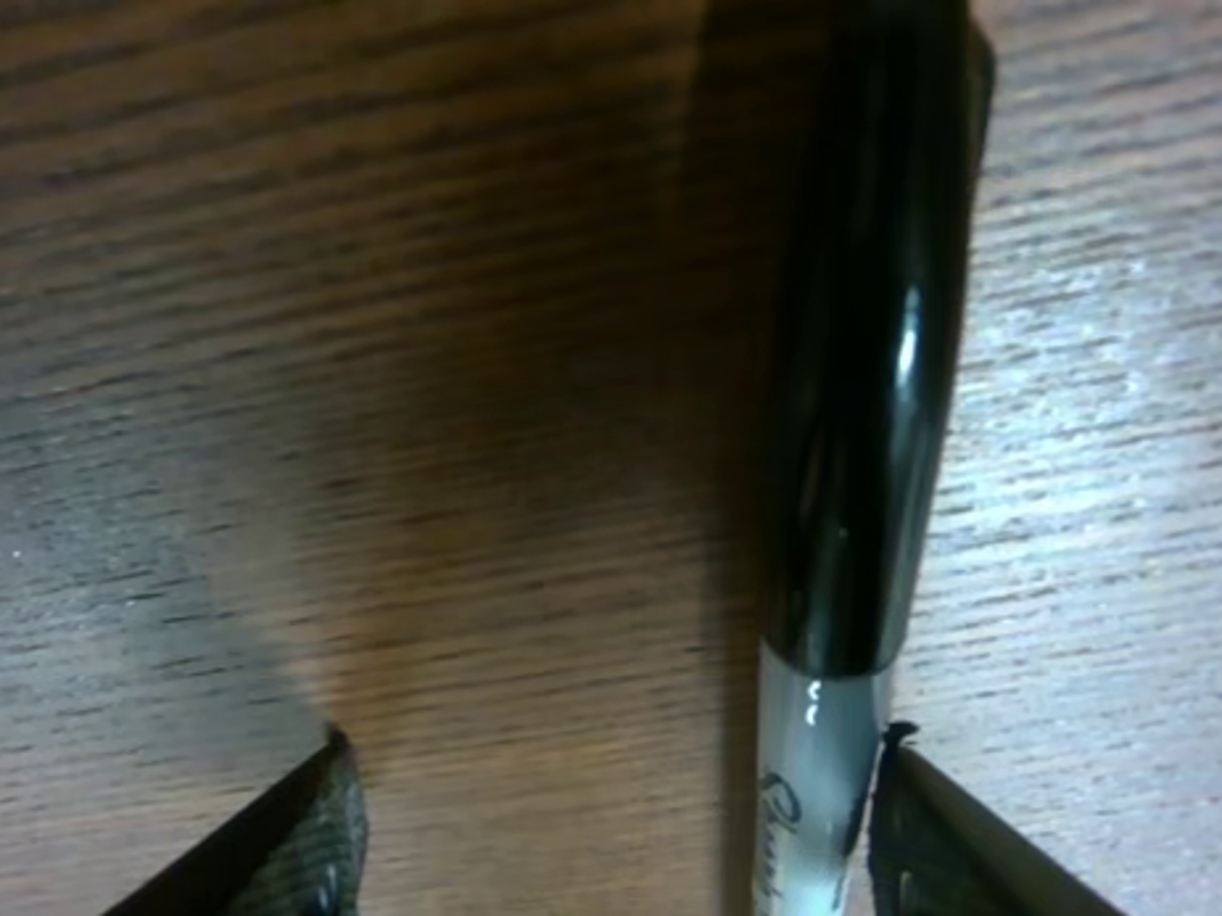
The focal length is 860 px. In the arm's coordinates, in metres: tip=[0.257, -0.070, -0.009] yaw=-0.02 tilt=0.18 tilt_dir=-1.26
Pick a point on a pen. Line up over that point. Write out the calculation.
Pen: pixel (877, 265)
Where the gripper would land: (617, 757)
Gap right in the picture ≈ 0.018 m
Gap up in the picture ≈ 0.061 m
Picture right, in the arm's axes = (cos(yaw), sin(yaw)) = (cos(-0.02), sin(-0.02)) = (1.000, -0.020)
Picture up, in the arm's axes = (-sin(yaw), cos(yaw)) = (0.020, 1.000)
Move = gap right × picture right + gap up × picture up = 0.018 × (1.000, -0.020) + 0.061 × (0.020, 1.000) = (0.019, 0.061) m
Target = tip + move = (0.257, -0.070) + (0.019, 0.061) = (0.276, -0.009) m
Distance to move = √(0.019² + 0.061²) = 0.064 m
Already lined up (within 0.02 m)? 0.064 ≥ 0.02, so no
